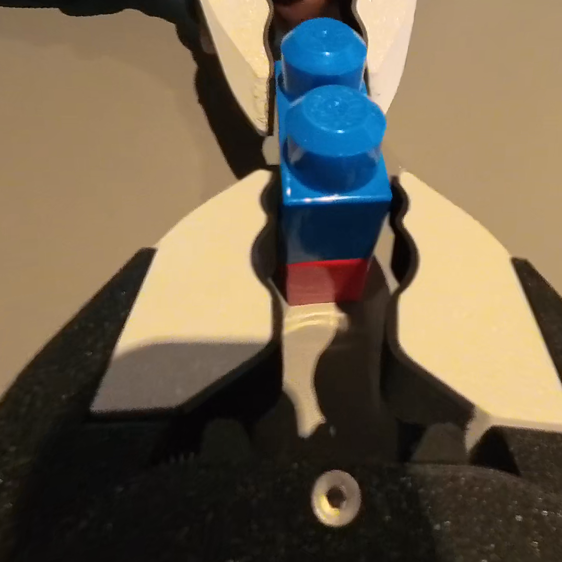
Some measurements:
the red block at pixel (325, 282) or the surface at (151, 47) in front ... The red block at pixel (325, 282).
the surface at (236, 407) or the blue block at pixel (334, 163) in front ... The surface at (236, 407).
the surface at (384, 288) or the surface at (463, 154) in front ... The surface at (384, 288).
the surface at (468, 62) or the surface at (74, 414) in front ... The surface at (74, 414).
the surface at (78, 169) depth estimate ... 0.217m.
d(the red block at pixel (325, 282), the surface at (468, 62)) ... 0.199m.
